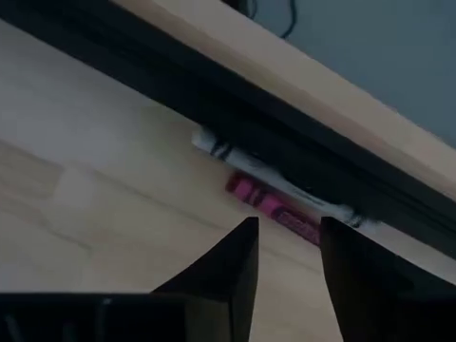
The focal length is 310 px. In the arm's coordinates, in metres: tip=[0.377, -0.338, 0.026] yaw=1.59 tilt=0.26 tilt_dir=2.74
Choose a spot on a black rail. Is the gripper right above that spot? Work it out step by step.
Black rail: at (240, 104)
Where the gripper would land: (284, 212)
Offset right in the picture ≈ -0.018 m
Offset up in the picture ≈ 0.041 m
Picture right, in the arm's axes = (cos(yaw), sin(yaw)) = (cos(1.59), sin(1.59)) = (-0.019, 1.000)
Picture up, in the arm's axes = (-sin(yaw), cos(yaw)) = (-1.000, -0.019)
Move = offset right · picture right + offset up · picture up = -0.018 · (-0.019, 1.000) + 0.041 · (-1.000, -0.019) = (-0.041, -0.019) m
New position = tip + move = (0.377, -0.338) + (-0.041, -0.019) = (0.336, -0.357) m
Distance to move = √((-0.041)² + (-0.019)²) = 0.045 m
Lined up (within 0.02 m)? 0.045 ≥ 0.02, so no
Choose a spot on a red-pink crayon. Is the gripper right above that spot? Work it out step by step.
Red-pink crayon: at (275, 205)
Where the gripper would land: (284, 212)
Offset right in the picture ≈ -0.004 m
Offset up in the picture ≈ 0.003 m
Picture right, in the arm's axes = (cos(yaw), sin(yaw)) = (cos(1.59), sin(1.59)) = (-0.019, 1.000)
Picture up, in the arm's axes = (-sin(yaw), cos(yaw)) = (-1.000, -0.019)
Move = offset right · picture right + offset up · picture up = -0.004 · (-0.019, 1.000) + 0.003 · (-1.000, -0.019) = (-0.003, -0.004) m
New position = tip + move = (0.377, -0.338) + (-0.003, -0.004) = (0.374, -0.342) m
Distance to move = √((-0.003)² + (-0.004)²) = 0.005 m
Lined up (within 0.02 m)? 0.005 < 0.02, so yes
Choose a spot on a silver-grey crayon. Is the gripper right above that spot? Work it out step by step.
Silver-grey crayon: at (270, 176)
Where the gripper would land: (284, 212)
Offset right in the picture ≈ -0.007 m
Offset up in the picture ≈ 0.015 m
Picture right, in the arm's axes = (cos(yaw), sin(yaw)) = (cos(1.59), sin(1.59)) = (-0.019, 1.000)
Picture up, in the arm's axes = (-sin(yaw), cos(yaw)) = (-1.000, -0.019)
Move = offset right · picture right + offset up · picture up = -0.007 · (-0.019, 1.000) + 0.015 · (-1.000, -0.019) = (-0.015, -0.007) m
New position = tip + move = (0.377, -0.338) + (-0.015, -0.007) = (0.362, -0.345) m
Distance to move = √((-0.015)² + (-0.007)²) = 0.017 m
Lined up (within 0.02 m)? 0.017 < 0.02, so yes
